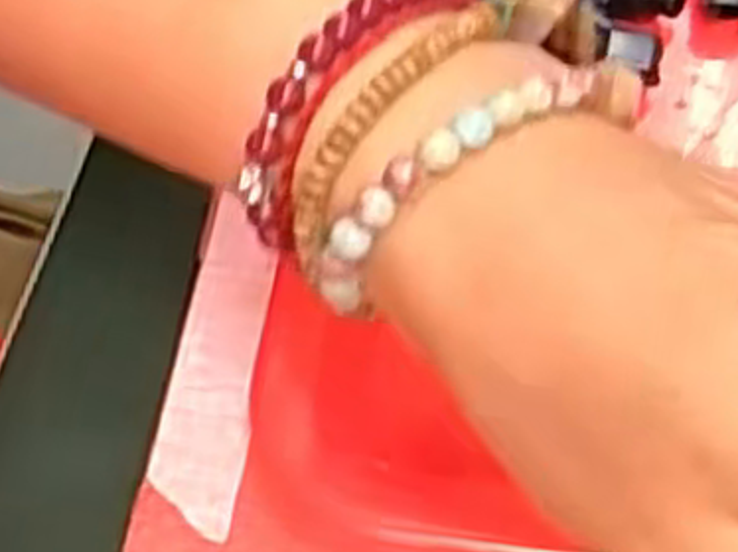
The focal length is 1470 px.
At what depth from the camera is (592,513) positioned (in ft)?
0.68

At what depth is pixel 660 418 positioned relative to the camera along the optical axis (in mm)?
193

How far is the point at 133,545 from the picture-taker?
0.986ft

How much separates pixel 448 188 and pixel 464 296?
0.02 m

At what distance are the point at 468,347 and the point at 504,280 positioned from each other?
1.1 centimetres

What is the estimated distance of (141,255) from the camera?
33.1 cm

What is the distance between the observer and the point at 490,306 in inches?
8.21

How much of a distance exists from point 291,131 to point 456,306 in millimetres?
40

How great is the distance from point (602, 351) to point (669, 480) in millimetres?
19

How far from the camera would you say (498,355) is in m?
0.21

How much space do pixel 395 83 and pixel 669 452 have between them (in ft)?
0.23

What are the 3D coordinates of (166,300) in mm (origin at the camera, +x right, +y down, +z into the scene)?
(-45, 5, 327)

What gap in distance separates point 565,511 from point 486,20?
8.0 cm

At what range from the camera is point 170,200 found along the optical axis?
334mm

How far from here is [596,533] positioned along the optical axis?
8.18 inches

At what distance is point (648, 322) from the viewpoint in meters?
0.20

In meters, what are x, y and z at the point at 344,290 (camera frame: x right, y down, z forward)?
(-0.004, 0.002, 0.229)

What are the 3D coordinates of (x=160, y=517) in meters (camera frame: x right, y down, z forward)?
(-0.042, 0.049, 0.302)
